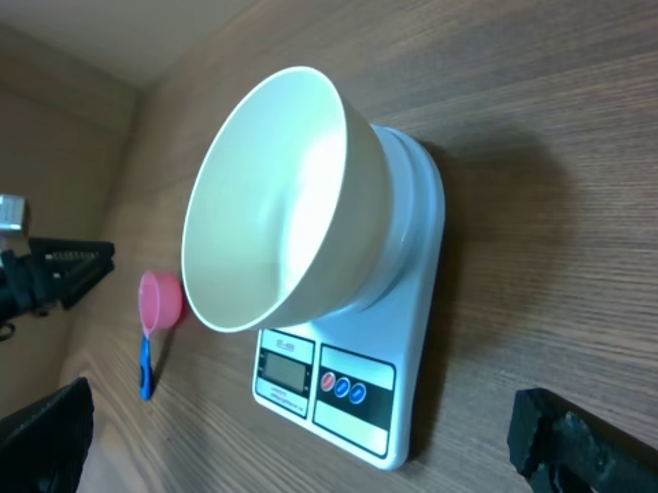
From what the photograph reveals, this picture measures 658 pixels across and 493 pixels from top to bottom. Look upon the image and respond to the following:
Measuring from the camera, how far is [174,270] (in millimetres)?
576

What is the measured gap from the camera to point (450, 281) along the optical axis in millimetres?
274

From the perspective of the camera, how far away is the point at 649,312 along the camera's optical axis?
199 mm

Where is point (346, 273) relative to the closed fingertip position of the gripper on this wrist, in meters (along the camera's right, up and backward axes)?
(0.013, 0.020, -0.143)

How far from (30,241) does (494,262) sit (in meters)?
0.429

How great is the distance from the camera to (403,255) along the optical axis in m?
0.263

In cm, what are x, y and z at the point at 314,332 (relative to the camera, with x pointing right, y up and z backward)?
(-1.0, -6.1, -31.5)

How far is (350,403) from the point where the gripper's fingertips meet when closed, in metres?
0.198

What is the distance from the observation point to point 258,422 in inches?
14.74

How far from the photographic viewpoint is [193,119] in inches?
26.05

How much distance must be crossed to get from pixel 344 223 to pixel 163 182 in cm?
55.1

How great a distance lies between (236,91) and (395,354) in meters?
0.440

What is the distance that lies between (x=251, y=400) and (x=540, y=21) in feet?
1.166

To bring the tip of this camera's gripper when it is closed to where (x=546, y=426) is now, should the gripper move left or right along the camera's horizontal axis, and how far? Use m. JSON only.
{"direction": "right", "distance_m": 0.047}

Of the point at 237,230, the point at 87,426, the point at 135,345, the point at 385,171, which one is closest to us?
the point at 87,426

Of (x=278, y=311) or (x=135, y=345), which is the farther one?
(x=135, y=345)

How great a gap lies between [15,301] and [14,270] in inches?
1.26

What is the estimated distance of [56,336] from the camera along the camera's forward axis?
0.867 meters

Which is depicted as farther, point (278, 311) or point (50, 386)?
point (50, 386)

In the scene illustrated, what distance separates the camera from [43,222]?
2.768ft

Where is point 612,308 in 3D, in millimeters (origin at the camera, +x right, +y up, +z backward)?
(130, -29, -209)

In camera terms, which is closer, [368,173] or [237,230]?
[368,173]

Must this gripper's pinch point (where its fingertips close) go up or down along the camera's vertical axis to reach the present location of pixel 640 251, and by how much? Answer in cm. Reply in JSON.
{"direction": "up", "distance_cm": 3.3}

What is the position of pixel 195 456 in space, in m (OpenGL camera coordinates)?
(-0.132, -0.208, -0.432)

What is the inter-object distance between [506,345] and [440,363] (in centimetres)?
4.2

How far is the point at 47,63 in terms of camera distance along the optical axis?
84.2 cm

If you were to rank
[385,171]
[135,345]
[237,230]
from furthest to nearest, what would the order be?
[135,345], [237,230], [385,171]
